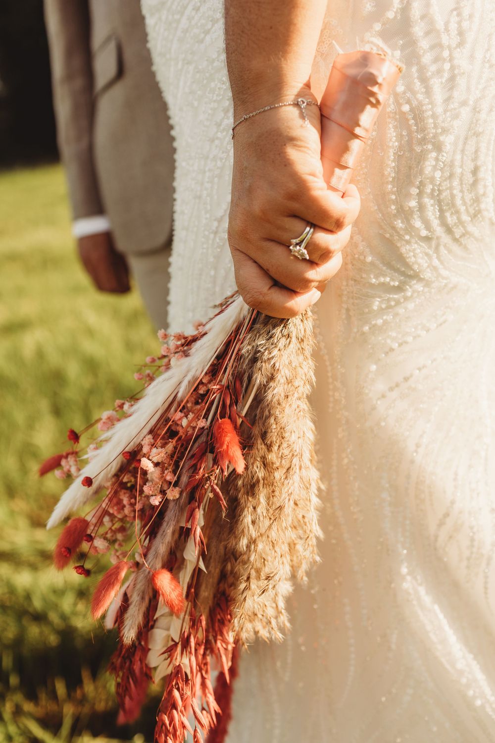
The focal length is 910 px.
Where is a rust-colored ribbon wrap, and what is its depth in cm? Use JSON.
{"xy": [352, 111], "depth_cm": 56.7}
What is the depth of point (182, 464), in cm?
60.8
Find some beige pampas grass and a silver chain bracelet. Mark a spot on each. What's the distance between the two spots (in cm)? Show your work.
Beige pampas grass: pixel (269, 486), depth ≈ 60.5 cm
Silver chain bracelet: pixel (278, 105), depth ≈ 56.6 cm
Offset across the image ≈ 24.2 cm
Depth offset = 60.5 − 56.6 = 3.9 cm
Straight-line distance = √(offset across the image² + depth offset²) = √(24.2² + 3.9²) = 24.5 cm
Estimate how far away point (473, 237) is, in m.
0.620
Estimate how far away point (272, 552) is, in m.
0.613
